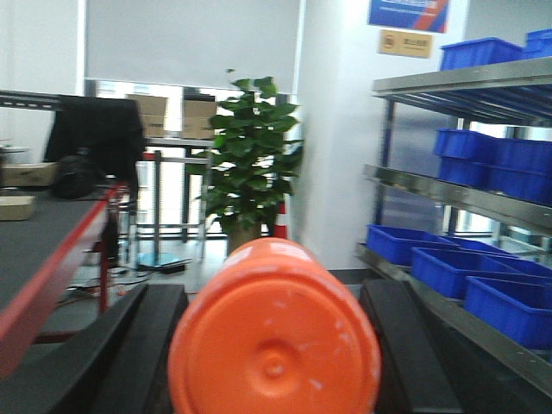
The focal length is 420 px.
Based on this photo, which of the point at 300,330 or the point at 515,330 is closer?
the point at 300,330

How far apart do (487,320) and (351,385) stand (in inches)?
69.49

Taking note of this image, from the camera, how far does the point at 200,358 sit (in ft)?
0.286

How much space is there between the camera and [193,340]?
3.45 inches

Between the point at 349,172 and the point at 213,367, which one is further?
the point at 349,172

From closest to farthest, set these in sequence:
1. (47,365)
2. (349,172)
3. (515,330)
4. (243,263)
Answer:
(47,365) → (243,263) → (515,330) → (349,172)

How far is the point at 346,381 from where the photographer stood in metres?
0.086

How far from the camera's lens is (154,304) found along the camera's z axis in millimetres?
104

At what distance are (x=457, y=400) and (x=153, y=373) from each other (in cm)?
5.7

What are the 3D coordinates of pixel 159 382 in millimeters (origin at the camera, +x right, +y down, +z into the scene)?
(-21, 38, 85)

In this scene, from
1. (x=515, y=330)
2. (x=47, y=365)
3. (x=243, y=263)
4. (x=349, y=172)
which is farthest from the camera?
(x=349, y=172)

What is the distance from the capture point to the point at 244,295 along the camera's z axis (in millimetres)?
90

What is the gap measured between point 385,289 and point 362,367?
0.024 metres

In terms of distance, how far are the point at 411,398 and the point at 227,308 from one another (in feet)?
0.125

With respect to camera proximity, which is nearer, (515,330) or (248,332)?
(248,332)

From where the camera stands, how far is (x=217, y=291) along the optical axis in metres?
0.092

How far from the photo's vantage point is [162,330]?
3.76 inches

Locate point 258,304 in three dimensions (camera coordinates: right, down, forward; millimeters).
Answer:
(-2, 24, 90)

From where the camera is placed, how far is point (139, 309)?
102 millimetres

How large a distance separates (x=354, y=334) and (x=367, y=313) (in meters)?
0.011

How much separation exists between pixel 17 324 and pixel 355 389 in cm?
80.8

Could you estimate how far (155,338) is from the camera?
93 millimetres

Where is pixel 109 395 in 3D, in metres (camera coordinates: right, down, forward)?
(-0.029, 0.038, 0.079)
